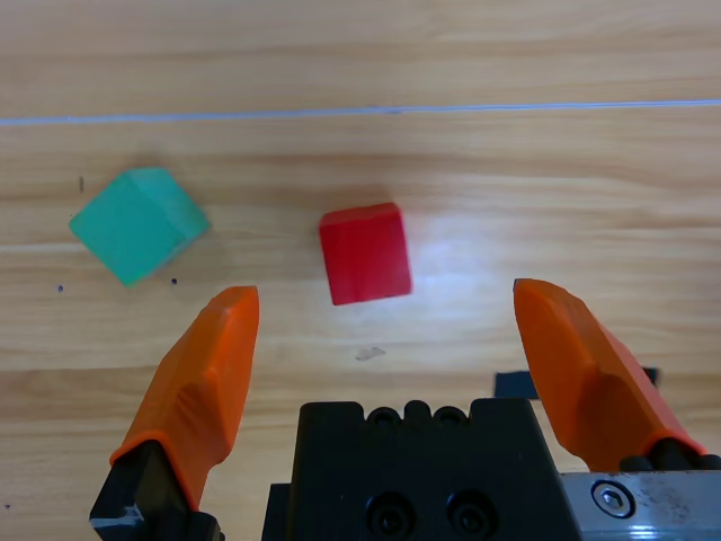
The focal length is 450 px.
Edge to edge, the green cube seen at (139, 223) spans 5.4 cm.
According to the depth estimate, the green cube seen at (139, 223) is 20.5 cm from the camera.
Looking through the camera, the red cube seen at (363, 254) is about 21.1 cm away.
